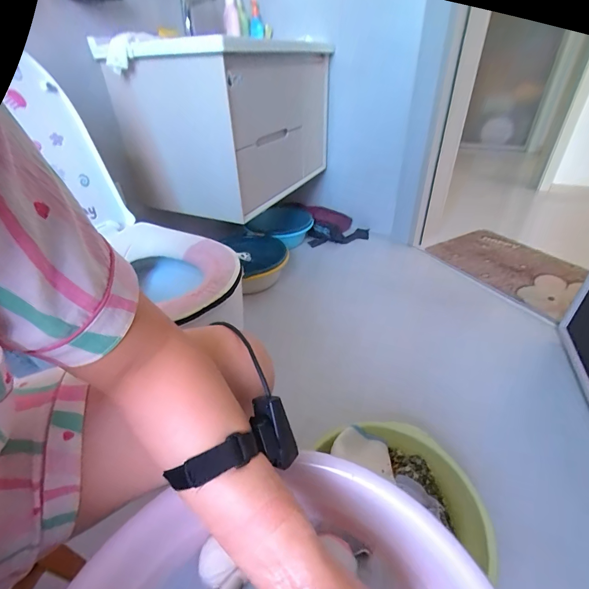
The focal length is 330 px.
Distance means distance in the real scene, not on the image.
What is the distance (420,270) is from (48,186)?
1419 mm

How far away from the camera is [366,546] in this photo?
1.208 feet

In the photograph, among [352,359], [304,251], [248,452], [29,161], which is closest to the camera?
[29,161]

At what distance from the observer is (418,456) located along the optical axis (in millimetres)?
698

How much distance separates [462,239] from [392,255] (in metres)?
0.410

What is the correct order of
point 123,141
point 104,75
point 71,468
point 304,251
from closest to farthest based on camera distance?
point 71,468 → point 104,75 → point 123,141 → point 304,251

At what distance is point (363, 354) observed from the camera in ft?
4.766

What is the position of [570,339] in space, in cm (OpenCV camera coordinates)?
(88.0, 14.4, 104.0)

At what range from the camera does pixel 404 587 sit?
33.5 centimetres

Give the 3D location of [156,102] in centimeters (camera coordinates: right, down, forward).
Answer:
(-45.0, -62.7, 106.8)

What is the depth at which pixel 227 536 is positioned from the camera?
0.262 metres

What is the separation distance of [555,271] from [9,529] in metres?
1.787

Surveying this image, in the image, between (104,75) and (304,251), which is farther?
(304,251)

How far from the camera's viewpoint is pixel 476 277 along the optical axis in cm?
140.7

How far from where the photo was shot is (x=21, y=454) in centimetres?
31.6

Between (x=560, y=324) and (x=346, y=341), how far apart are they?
765 millimetres

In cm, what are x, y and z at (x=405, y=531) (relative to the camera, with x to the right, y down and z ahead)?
(11.5, 24.4, 33.7)

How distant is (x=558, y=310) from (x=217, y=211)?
1342mm

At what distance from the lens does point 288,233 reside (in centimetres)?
155.5

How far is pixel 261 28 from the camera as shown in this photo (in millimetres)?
1395

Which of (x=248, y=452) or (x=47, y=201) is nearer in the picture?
(x=47, y=201)

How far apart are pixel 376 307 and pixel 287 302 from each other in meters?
0.412

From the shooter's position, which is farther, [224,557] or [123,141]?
[123,141]
